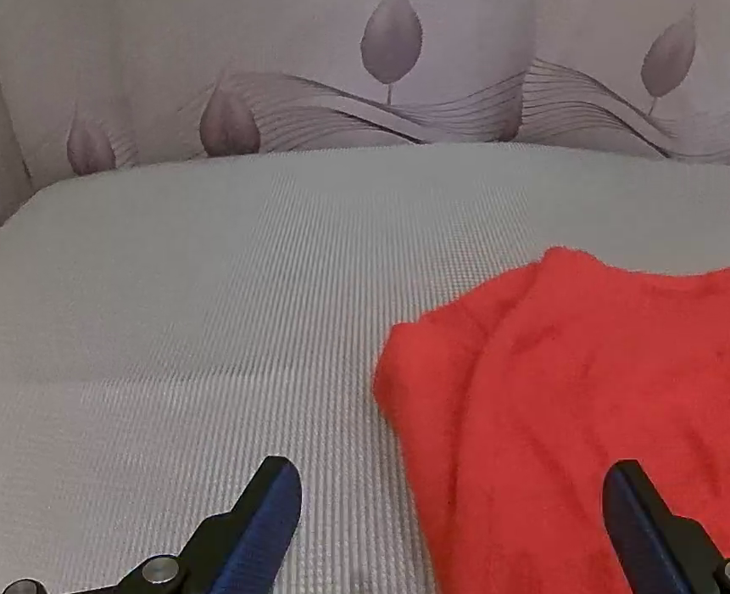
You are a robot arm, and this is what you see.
The z-distance from the camera to the spot at <709, 232> is 0.295 m.
Between the spot at <709, 232> and the spot at <107, 169>, the distance is 0.531 m.
The distance between the camera and the spot at <535, 566> comes out to 0.128 m.
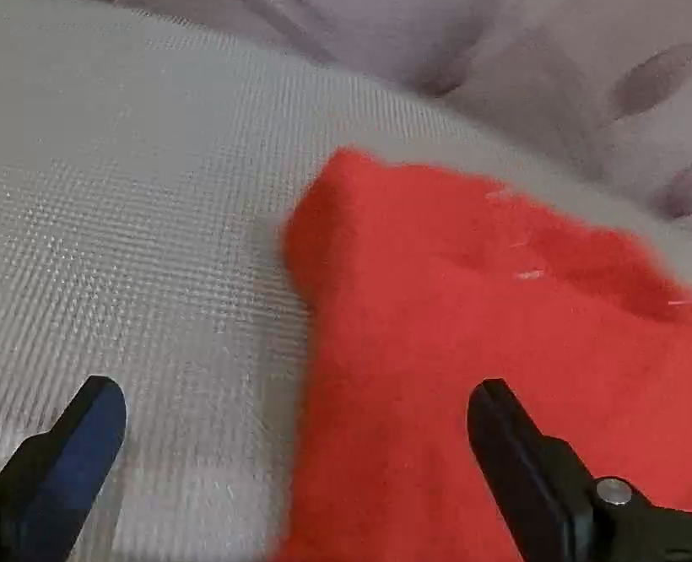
The z-distance from the camera to the spot at <505, 203> is 0.252 m.
Between the spot at <505, 203> and the spot at <415, 143>, the distance is 0.074 m.
The distance between the camera and the spot at <648, 369> comes out to 0.225 m.
